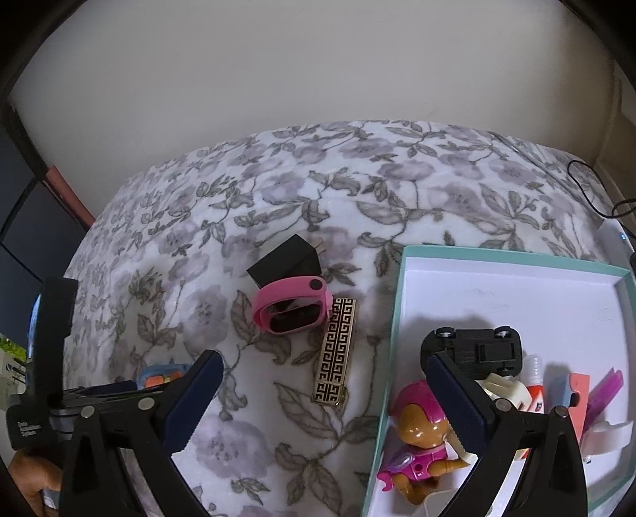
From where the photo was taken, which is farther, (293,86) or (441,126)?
(293,86)

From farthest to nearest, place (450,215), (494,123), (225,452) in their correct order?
(494,123) > (450,215) > (225,452)

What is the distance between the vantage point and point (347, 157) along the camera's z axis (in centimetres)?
30.3

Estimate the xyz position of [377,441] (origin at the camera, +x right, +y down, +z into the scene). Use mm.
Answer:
(31, 91, 114)

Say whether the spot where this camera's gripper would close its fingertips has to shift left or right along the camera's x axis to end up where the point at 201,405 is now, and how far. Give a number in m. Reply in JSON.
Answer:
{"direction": "left", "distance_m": 0.049}

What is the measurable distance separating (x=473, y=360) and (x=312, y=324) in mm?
120

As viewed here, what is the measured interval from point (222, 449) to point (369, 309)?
6.74 inches

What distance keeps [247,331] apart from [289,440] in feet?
0.326

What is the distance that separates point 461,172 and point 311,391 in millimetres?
292

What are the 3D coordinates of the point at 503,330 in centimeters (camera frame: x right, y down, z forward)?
(12.0, 3.3, 12.7)

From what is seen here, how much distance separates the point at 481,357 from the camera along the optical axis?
12.5 cm

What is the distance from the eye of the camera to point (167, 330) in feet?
0.740

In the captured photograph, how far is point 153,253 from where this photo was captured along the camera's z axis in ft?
0.976

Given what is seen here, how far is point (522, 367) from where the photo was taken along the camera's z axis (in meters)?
0.131

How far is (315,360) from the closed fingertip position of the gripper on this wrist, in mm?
57

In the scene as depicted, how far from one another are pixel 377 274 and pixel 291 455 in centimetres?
16.1

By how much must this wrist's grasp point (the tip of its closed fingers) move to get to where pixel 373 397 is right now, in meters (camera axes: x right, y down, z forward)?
(0.035, 0.046, 0.027)

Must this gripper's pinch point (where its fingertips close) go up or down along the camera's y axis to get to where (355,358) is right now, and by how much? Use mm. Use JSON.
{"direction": "down", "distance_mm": 22}

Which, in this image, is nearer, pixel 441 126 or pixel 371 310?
pixel 371 310

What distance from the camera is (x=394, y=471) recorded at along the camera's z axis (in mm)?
107

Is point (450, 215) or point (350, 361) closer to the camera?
point (350, 361)

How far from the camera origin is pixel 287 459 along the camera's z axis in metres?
0.143

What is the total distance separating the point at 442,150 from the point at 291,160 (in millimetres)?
220

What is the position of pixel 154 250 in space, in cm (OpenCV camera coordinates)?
(-24.8, -4.3, 29.8)

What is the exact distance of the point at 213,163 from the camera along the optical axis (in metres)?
0.407

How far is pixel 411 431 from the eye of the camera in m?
0.105

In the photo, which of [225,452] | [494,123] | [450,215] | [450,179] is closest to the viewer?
[225,452]
